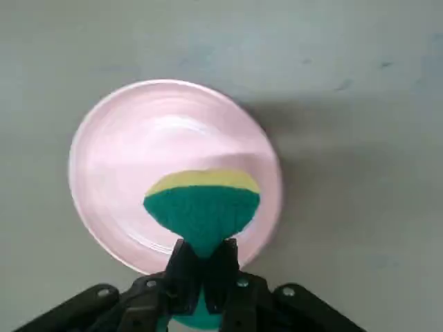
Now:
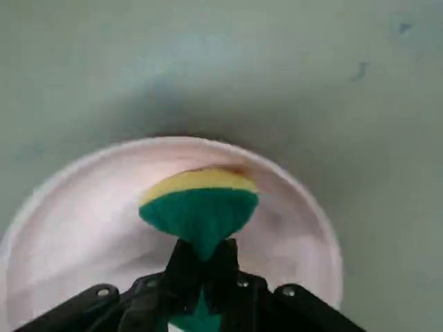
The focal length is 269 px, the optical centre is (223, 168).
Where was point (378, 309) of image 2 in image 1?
[302, 261]
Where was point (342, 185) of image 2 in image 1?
[305, 161]
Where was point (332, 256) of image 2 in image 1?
[276, 201]
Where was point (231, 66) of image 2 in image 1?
[254, 52]
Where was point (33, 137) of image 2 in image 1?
[118, 59]
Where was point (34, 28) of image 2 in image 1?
out of view
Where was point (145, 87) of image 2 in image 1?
[195, 49]
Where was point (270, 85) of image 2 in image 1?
[276, 74]
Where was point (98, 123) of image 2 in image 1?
[159, 62]
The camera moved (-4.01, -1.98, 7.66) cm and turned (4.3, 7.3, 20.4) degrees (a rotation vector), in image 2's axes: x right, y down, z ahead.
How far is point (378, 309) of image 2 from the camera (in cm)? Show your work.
Same point in image 1: (302, 261)
Lens distortion: small
Without the rotation = (302, 261) rotated by (-4.3, -7.3, -20.4) degrees = (298, 253)
Parallax in x = 298 - 378 = -80 px
Pixels from centre = 298 - 223 = 75 px
Depth = (focal length * move right - pixels from centre * move ahead) / parallax = (269 * (-4.01) - 75 * 7.66) / (-80) = (-1078.69 - 574.5) / (-80) = -1653.19 / (-80) = 20.7 cm
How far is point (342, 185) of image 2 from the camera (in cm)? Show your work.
Same point in image 1: (305, 161)
Lens distortion: small
Without the rotation = (305, 161) rotated by (-4.3, -7.3, -20.4) degrees = (265, 159)
Parallax in x = 265 - 342 = -77 px
Pixels from centre = 265 - 223 = 42 px
Depth = (focal length * move right - pixels from centre * move ahead) / parallax = (269 * (-4.01) - 42 * 7.66) / (-77) = (-1078.69 - 321.72) / (-77) = -1400.41 / (-77) = 18.2 cm
